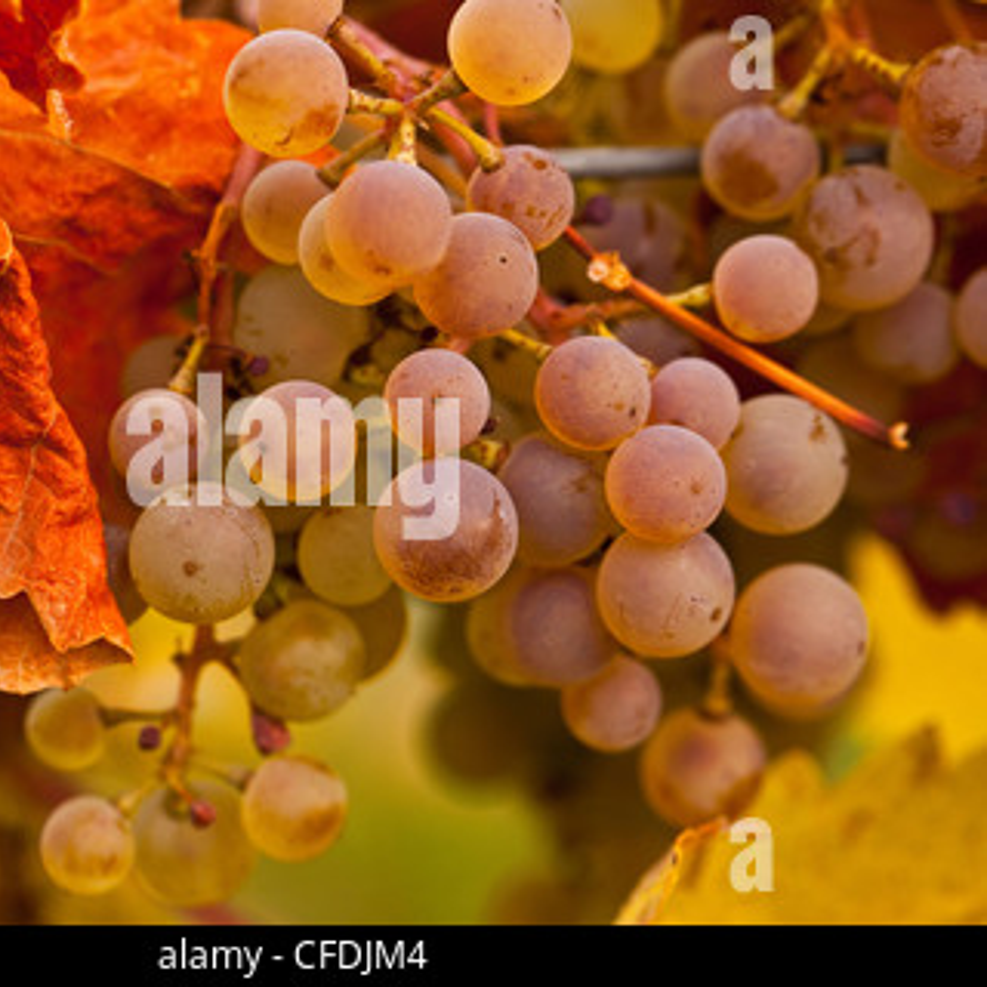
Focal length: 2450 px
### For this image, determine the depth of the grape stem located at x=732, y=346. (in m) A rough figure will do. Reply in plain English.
The camera is separated from the grape stem located at x=732, y=346 by 0.24 m.

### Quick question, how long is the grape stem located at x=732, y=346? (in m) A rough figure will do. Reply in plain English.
In the real world, the longest dimension of the grape stem located at x=732, y=346 is about 0.04 m.

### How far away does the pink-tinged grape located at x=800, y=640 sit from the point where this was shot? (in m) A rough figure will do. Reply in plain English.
The pink-tinged grape located at x=800, y=640 appears at a camera distance of 0.24 m.

